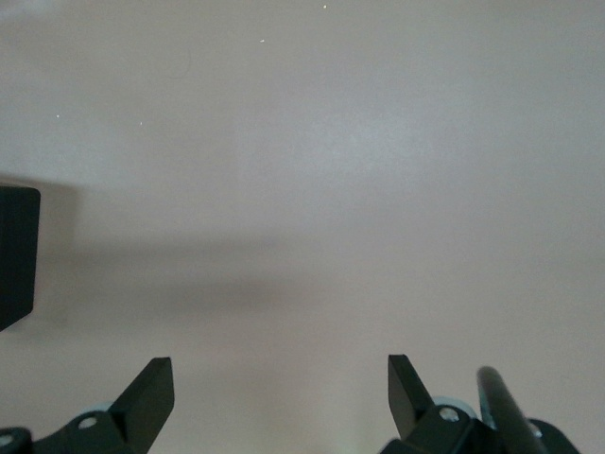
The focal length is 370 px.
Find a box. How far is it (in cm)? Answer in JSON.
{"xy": [14, 252], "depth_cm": 57.3}
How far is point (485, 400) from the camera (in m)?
0.128
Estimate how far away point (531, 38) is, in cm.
59.5
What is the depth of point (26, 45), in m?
0.597
